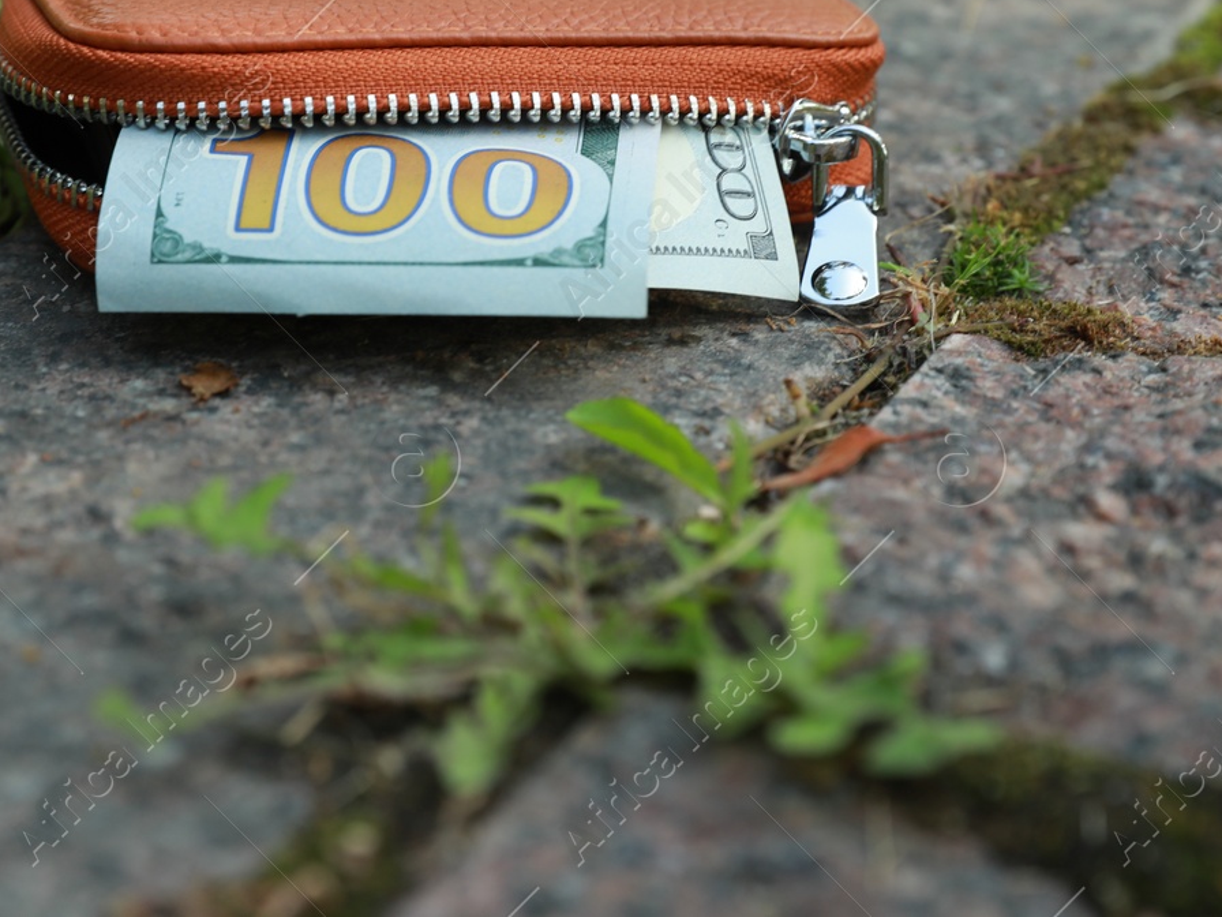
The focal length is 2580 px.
Question: How far are the 100 dollar bill at (381, 219) and the leather wallet at (431, 44) from each other (millimetres)?
Answer: Somewhere around 23 mm.

Question: If I drew a straight line from the small green weed at (606, 617) to the metal zipper at (246, 115), how long would it be (millimetres)?
Answer: Close to 82 mm.

Question: So which is further, the leather wallet at (431, 44) or the small green weed at (606, 617)?
Answer: The leather wallet, I'd say.

Question: what is distance of the silver zipper slider at (836, 204) to the camera
Answer in millimetres.
Answer: Estimated at 329 mm.

Question: how far away is the metal zipper at (246, 115) from the camera in this shot
Answer in millimetres.
Answer: Depth: 308 mm.

Question: What's the range from the camera to the 100 dollar bill at (381, 219) (millimetres)?
Answer: 302 mm.

Question: Tell me the distance from the viewpoint to the point at (1172, 156). Answer in millimetres.
Answer: Its depth is about 360 mm.

Question: Is the point at (772, 154) more in the foreground than the point at (201, 677)? Answer yes or no.
Answer: no

